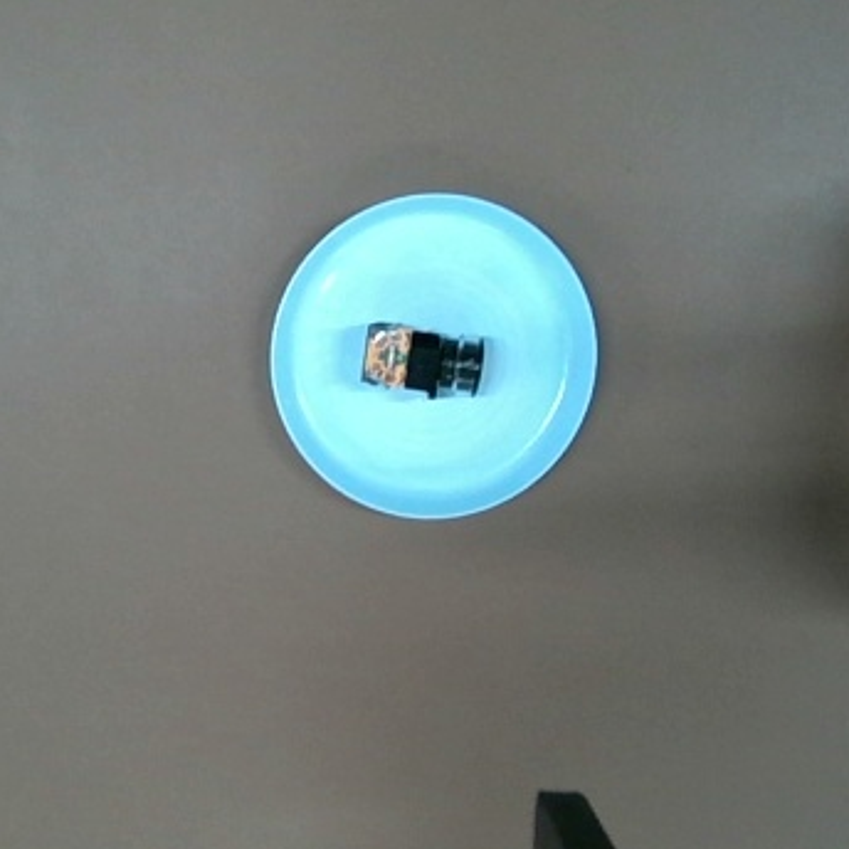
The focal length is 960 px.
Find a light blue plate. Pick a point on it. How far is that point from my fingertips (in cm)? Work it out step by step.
Where the fingertips would meet: at (253, 843), depth ≈ 16.4 cm
Light blue plate: at (435, 262), depth ≈ 54.7 cm
Ahead = object depth − fingertip depth = 54.7 − 16.4 = 38.3 cm
Right of the fingertips ≈ 8.0 cm
Down from the fingertips ≈ -18.8 cm
Straight-line distance = √(ahead² + right² + down²) = √(38.3² + 8.0² + (-18.8)²) = 43.4 cm
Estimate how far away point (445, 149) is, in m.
0.541
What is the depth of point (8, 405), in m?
0.590
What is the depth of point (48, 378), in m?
0.585
